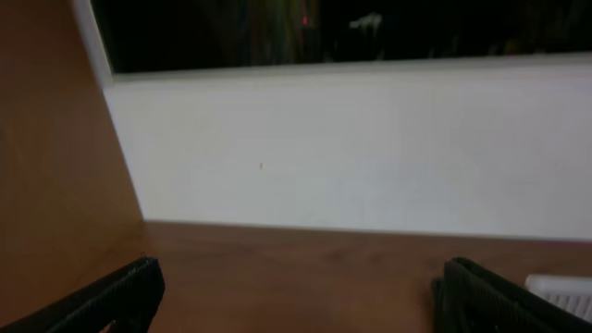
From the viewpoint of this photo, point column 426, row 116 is 0.587 meters away.
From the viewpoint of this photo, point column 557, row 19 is 0.501 meters away.
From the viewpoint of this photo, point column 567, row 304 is 0.455 meters away.
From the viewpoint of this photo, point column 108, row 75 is 0.640 meters away.
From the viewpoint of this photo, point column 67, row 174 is 0.580 meters away.
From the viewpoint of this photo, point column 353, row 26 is 0.547 meters away.
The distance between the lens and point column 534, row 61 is 0.527 meters.
